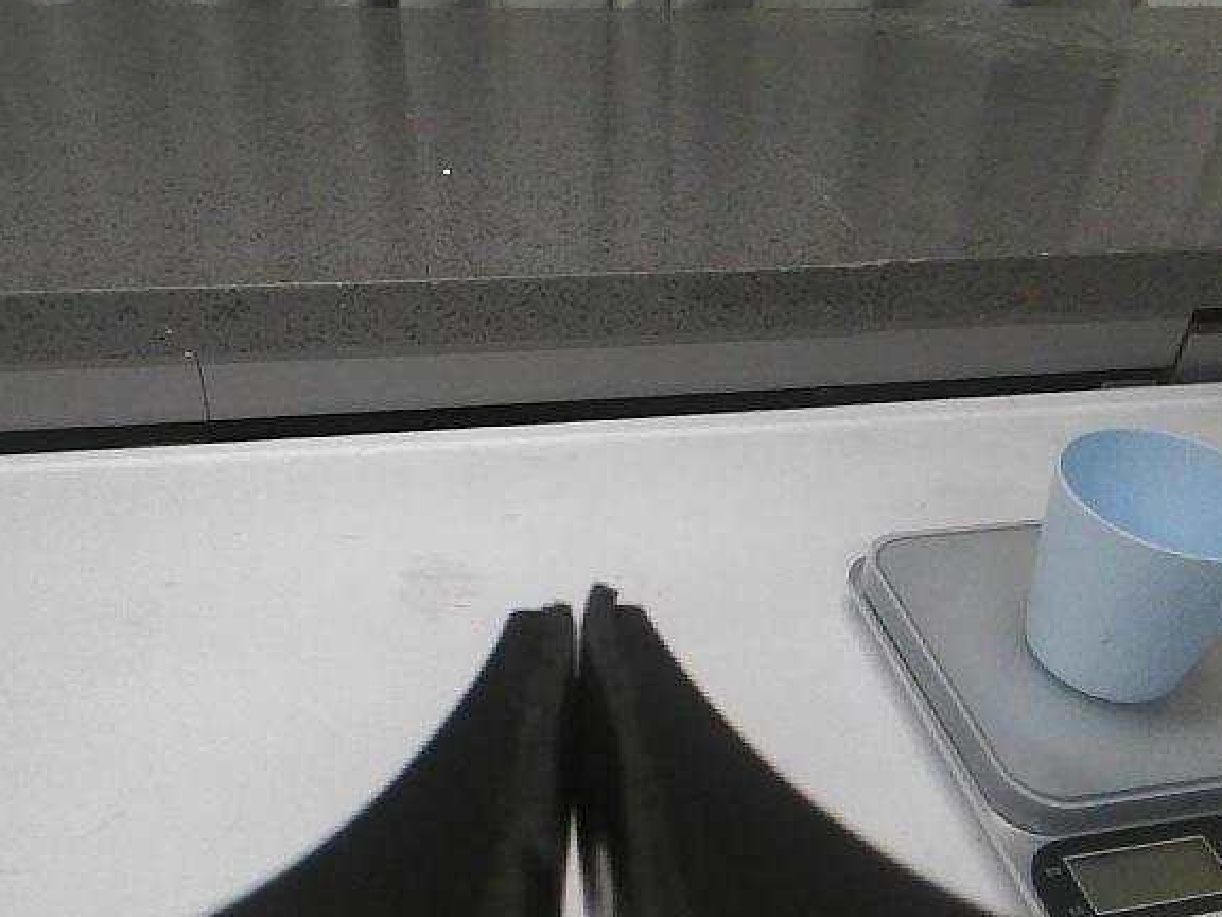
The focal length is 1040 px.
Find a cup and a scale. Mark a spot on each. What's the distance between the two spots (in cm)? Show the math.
Cup: pixel (1140, 578), depth ≈ 34.7 cm
Scale: pixel (1112, 809), depth ≈ 36.2 cm
Difference across the image ≈ 8.2 cm
Depth difference = 36.2 − 34.7 = 1.5 cm
Straight-line distance = √(difference across the image² + depth difference²) = √(8.2² + 1.5²) = 8.3 cm
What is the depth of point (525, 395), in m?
0.608
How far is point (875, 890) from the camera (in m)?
0.065
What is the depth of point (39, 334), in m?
0.530
